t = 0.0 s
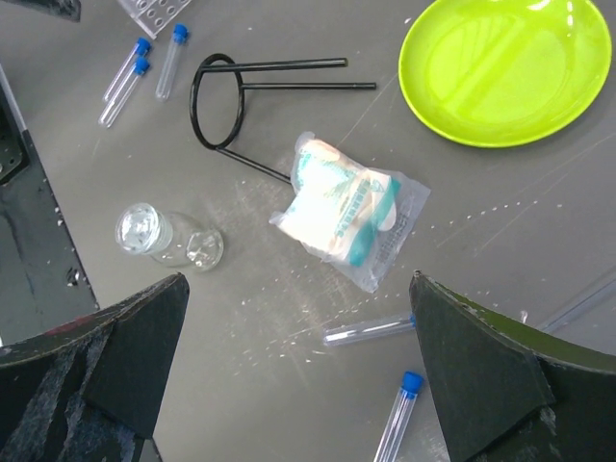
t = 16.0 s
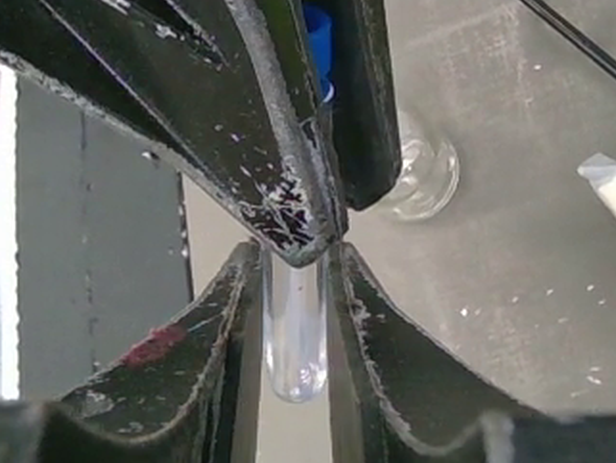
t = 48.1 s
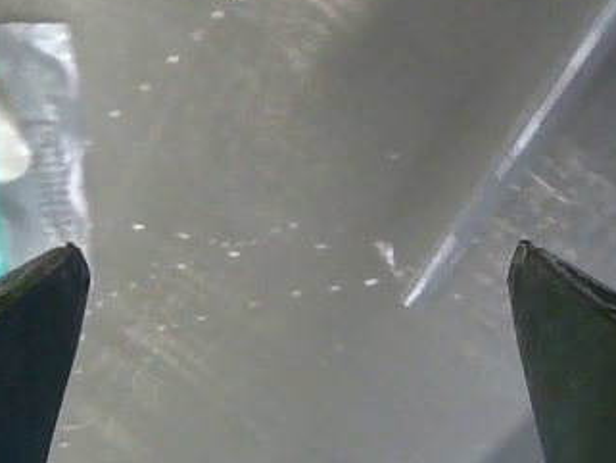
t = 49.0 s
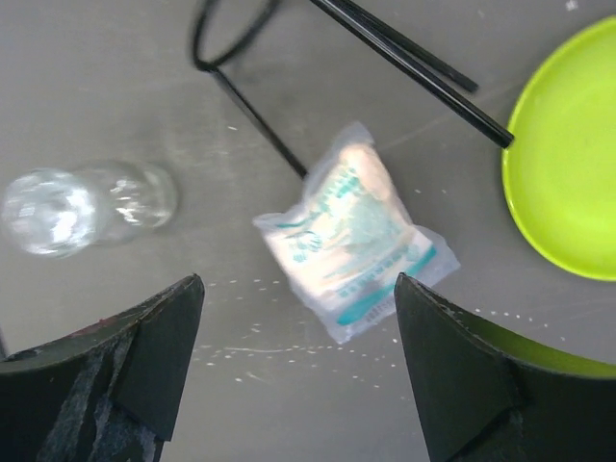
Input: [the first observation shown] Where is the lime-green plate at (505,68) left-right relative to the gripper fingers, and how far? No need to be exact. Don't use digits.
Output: right: seventeen centimetres
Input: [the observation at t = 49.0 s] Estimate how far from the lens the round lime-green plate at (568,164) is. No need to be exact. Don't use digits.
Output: twenty-three centimetres
